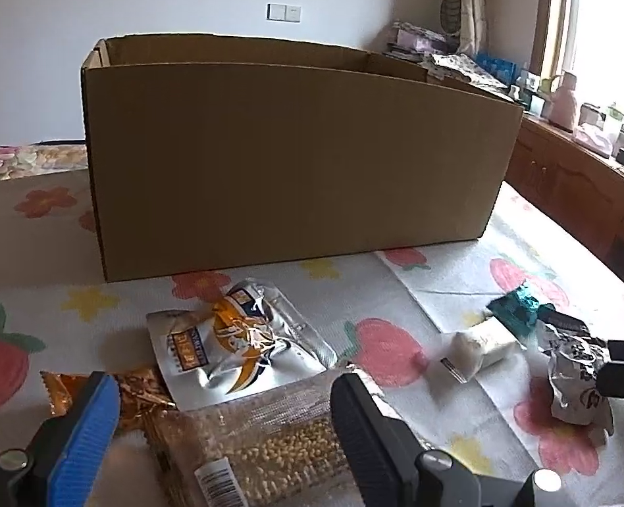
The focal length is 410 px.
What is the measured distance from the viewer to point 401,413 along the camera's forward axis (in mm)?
171

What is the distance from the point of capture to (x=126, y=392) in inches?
5.36

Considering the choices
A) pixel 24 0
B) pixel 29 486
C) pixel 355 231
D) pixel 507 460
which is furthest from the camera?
pixel 24 0

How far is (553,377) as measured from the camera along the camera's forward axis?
7.55 inches

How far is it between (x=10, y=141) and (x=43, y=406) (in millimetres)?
1950

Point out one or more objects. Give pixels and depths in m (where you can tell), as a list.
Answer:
- open brown cardboard box (296, 168): 0.216 m
- silver-orange pouch (237, 352): 0.170 m
- orange wrapper (72, 391)

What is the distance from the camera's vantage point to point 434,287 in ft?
0.86

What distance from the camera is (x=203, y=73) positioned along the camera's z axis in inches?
6.47

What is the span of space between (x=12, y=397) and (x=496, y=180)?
0.35 metres

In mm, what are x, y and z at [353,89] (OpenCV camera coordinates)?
(25, -86, 201)

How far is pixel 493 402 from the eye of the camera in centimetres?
18.5

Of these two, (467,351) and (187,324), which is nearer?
(187,324)

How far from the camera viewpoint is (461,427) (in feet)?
0.56

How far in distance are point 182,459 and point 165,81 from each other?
0.15m

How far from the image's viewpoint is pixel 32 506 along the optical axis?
5.4 cm

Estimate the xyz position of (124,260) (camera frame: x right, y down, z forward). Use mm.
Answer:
(-102, 3, 204)

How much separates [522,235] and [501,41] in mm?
1875

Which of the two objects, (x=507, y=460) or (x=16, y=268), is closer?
(x=507, y=460)
